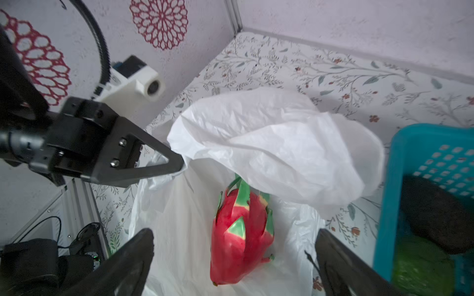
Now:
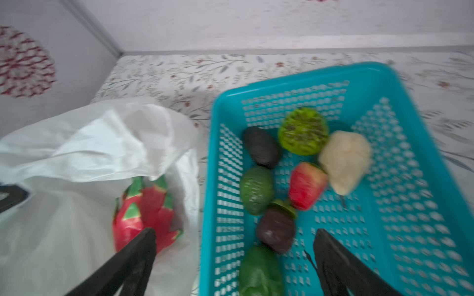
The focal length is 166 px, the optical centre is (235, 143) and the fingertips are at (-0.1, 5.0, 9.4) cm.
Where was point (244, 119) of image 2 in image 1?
[419, 165]
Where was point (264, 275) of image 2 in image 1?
out of view
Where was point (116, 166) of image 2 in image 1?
[301, 189]
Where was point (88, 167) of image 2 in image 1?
[265, 174]
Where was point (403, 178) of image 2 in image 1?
out of view
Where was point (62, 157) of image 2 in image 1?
[247, 151]
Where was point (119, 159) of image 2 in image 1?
[315, 186]
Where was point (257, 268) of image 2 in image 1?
out of view
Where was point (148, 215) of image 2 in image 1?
[250, 238]
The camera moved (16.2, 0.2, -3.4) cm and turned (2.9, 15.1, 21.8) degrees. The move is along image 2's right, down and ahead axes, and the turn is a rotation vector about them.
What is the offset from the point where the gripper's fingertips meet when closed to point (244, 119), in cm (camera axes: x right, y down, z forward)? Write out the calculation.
Match in image 1: (419, 165)
Lens distortion: small
Without the rotation = (419, 165) rotated by (-2.9, -15.1, -21.8) degrees = (340, 119)
Disparity in x = 340 - 244 = 96 px
Pixels from centre = 340 - 235 = 105 px
Depth = (focal length × move right - pixels from centre × move ahead) / disparity = (166 × 16.2 - 105 × (-3.4)) / 96 = (2689.2 - (-357)) / 96 = 3046.2 / 96 = 31.7 cm
Right of the camera ≈ 1.8 cm
Down from the camera ≈ -4.4 cm
Offset = (right, down, depth) - fingertips = (1.8, -4.4, 31.7) - (-0.1, 5.0, 9.4) = (1.9, -9.4, 22.3) cm
If I closed now, would that point be between the fingertips? no
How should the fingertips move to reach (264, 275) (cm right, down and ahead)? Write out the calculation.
Match in image 1: out of view, so can't triangulate
Estimated depth ≈ 20.8 cm
Right of the camera ≈ 3.6 cm
Down from the camera ≈ 15.5 cm
Offset = (right, down, depth) - fingertips = (3.6, 15.5, 20.8) - (-0.1, 5.0, 9.4) = (3.7, 10.5, 11.4) cm
If I closed now, would that point be between the fingertips? no
